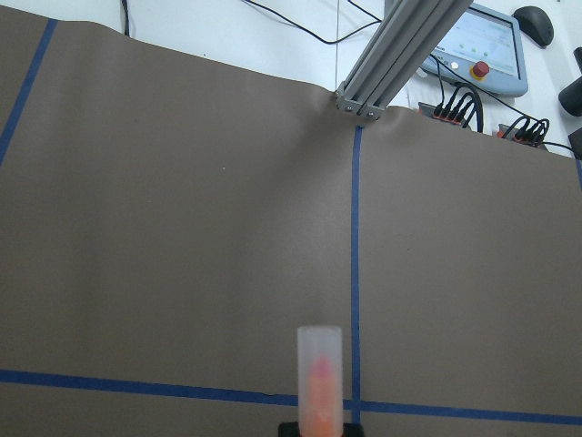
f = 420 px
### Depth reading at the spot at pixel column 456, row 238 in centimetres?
~56.3 cm

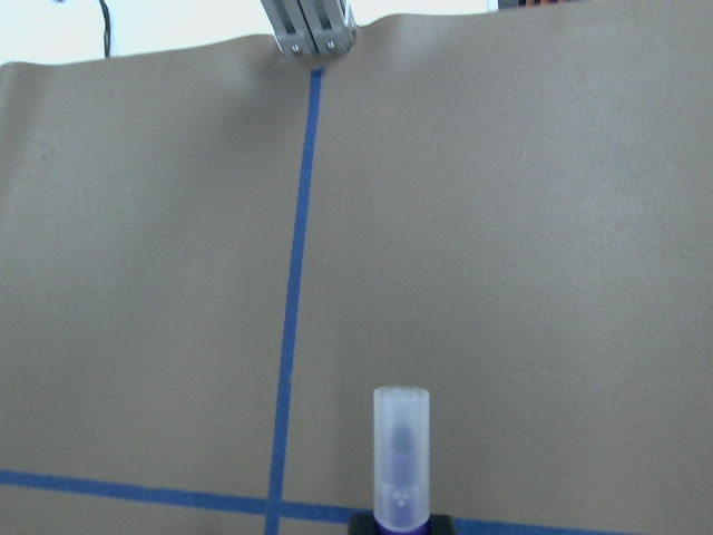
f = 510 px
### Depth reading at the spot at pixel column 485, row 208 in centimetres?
~38.4 cm

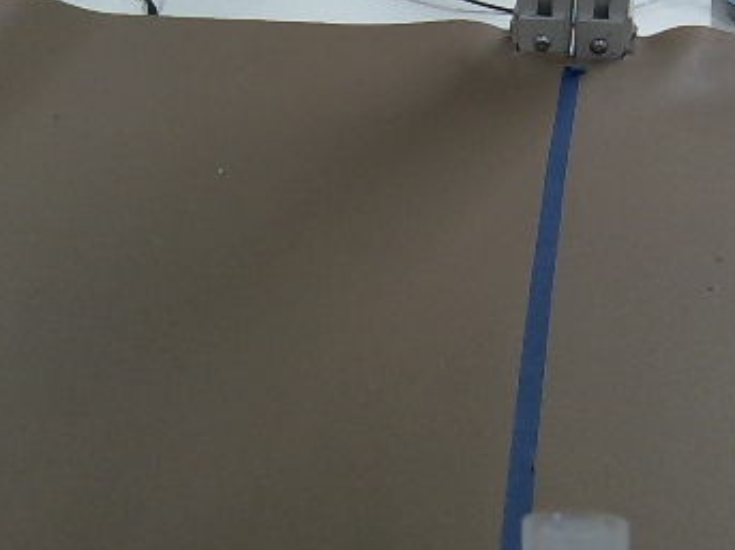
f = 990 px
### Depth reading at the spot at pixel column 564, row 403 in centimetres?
~38.3 cm

